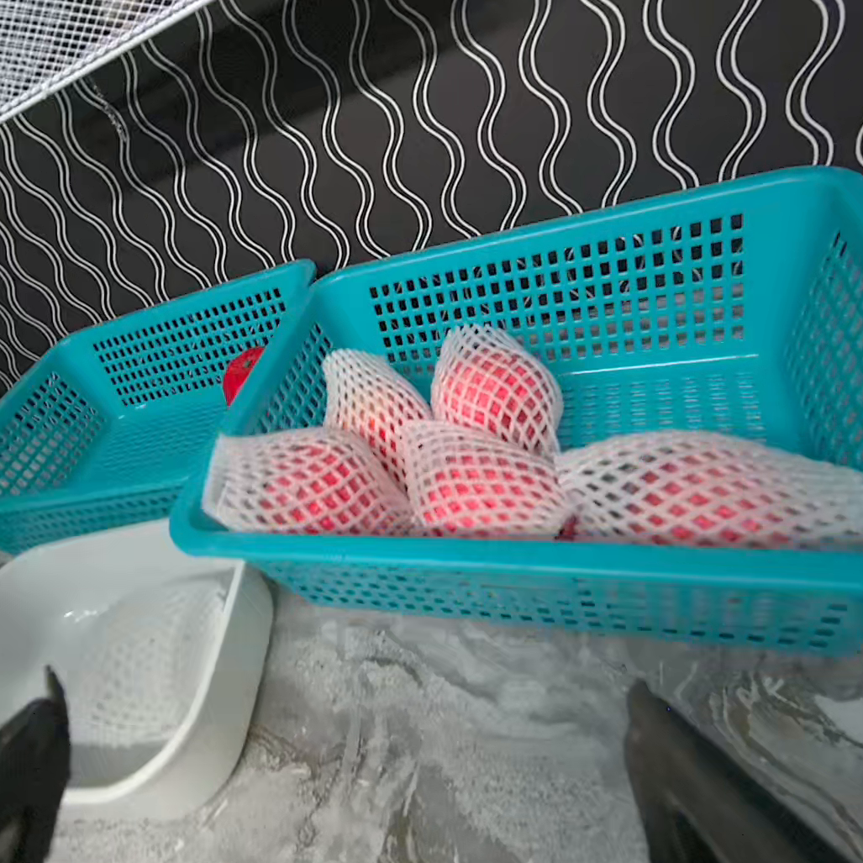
[request] What's the along-axis gap between the gripper tips and the teal plastic basket at (755,307)?
[A] 56 centimetres
[B] 29 centimetres
[reply] B
[request] How far to the left or right of where the gripper is pointing is the teal plastic basket at (755,307)?
[A] right 25 centimetres
[B] left 25 centimetres
[reply] A
